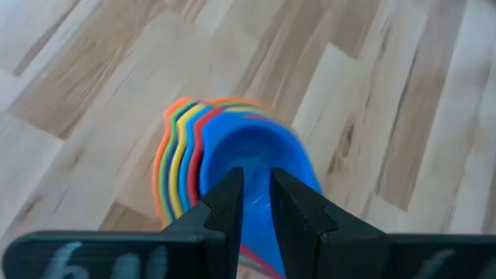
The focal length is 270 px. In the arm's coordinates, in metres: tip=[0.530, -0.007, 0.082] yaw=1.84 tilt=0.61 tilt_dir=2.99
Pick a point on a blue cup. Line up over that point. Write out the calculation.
Blue cup: at (253, 161)
Where the gripper would land: (217, 183)
Error right in the image ~ 0.005 m
Error up in the image ~ 0.010 m
Image right, in the arm's axes = (cos(yaw), sin(yaw)) = (cos(1.84), sin(1.84)) = (-0.266, 0.964)
Image up, in the arm's axes = (-sin(yaw), cos(yaw)) = (-0.964, -0.266)
Move = error right * image right + error up * image up = 0.005 * (-0.266, 0.964) + 0.010 * (-0.964, -0.266) = (-0.011, 0.002) m
Target = tip + move = (0.530, -0.007) + (-0.011, 0.002) = (0.519, -0.005) m
Length of the move = sqrt((-0.011)**2 + 0.002**2) = 0.011 m
Lined up before the move (within 0.02 m)? 0.011 < 0.02, so yes
